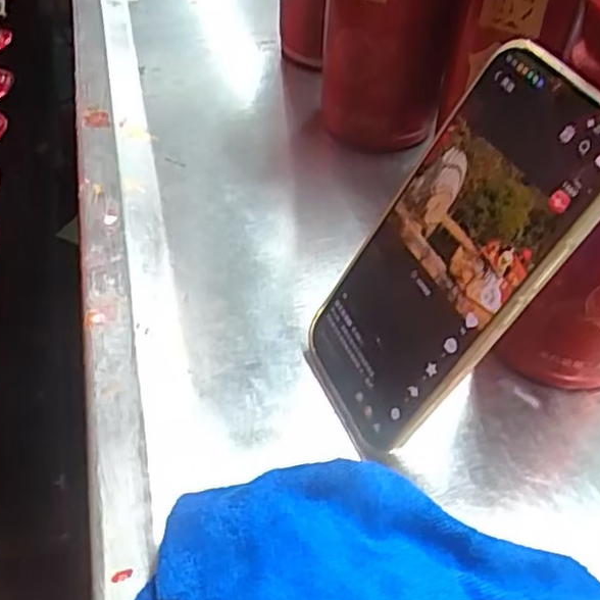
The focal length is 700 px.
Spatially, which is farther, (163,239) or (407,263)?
(163,239)

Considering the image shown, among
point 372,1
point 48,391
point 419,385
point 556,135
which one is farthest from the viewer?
point 48,391

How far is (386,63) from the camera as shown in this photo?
0.426 meters

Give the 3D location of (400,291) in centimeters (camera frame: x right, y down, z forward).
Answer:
(4.1, -0.4, 28.6)

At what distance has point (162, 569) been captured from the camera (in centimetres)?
24.2

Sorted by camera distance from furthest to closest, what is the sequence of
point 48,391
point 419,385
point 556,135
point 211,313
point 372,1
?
point 48,391, point 372,1, point 211,313, point 419,385, point 556,135

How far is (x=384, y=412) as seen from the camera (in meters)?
0.288

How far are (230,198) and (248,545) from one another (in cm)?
23.2

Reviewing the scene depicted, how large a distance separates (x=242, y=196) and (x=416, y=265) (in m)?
0.168

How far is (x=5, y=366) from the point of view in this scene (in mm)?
790

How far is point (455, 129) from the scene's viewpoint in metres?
0.270

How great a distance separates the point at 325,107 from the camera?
473 mm

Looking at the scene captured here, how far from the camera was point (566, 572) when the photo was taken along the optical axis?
0.257m

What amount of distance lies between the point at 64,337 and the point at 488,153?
0.660 m

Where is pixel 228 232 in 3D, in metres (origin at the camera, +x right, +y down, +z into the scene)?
(-0.041, -0.038, 0.399)

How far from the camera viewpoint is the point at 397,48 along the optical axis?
0.418 meters

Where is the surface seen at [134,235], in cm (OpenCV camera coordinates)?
(-9.1, -3.5, 38.6)

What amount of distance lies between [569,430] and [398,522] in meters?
0.100

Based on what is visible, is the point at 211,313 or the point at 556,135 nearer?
the point at 556,135

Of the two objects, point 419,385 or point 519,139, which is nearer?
point 519,139

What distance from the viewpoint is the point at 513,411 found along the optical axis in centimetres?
31.4

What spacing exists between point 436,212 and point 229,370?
0.397 ft

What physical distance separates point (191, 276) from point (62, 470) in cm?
41.3
